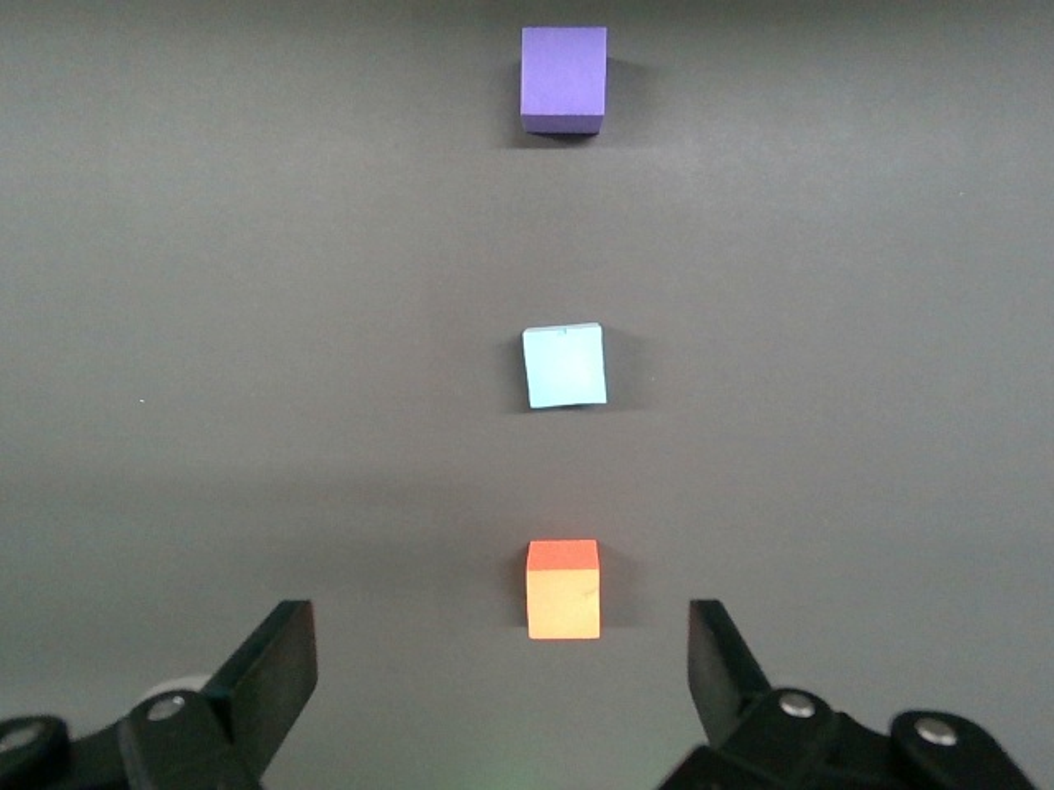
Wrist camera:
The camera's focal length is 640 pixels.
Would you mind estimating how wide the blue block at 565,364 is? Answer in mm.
62 millimeters
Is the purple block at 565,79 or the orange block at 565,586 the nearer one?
The purple block
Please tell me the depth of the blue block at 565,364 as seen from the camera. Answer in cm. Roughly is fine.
49 centimeters
